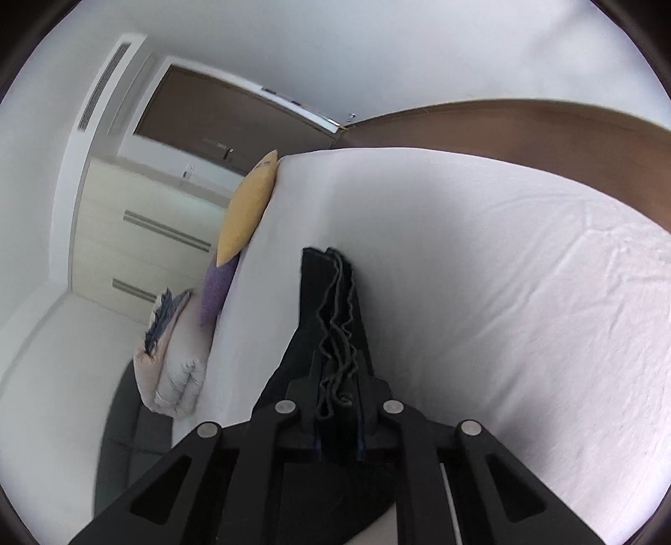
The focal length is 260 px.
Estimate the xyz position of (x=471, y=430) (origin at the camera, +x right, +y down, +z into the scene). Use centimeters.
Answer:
(4.2, 4.3, 6.4)

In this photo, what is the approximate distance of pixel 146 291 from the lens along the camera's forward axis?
2.714m

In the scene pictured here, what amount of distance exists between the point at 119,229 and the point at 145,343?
234.9 cm

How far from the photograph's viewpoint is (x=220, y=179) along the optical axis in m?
2.948

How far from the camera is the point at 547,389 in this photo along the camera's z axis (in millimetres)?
71

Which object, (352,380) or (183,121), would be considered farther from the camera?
(183,121)

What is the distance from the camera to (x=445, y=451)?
64 mm

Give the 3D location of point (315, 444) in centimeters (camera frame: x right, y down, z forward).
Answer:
(-0.6, 4.6, 6.8)

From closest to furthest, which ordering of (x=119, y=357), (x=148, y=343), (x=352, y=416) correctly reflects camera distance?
(x=352, y=416), (x=148, y=343), (x=119, y=357)

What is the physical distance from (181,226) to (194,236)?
0.700ft

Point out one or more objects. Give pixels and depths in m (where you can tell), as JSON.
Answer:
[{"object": "folded quilt", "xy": [172, 369], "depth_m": 1.160}, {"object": "wooden door", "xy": [217, 117], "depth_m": 2.629}, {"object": "bed", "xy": [503, 272]}]

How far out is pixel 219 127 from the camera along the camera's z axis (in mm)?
2704

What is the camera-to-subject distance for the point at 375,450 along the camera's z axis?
0.066 metres

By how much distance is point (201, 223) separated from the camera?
2.674 meters

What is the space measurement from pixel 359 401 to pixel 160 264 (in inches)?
134.55

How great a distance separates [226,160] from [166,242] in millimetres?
1358

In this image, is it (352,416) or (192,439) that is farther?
(352,416)

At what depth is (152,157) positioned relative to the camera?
240.8 cm
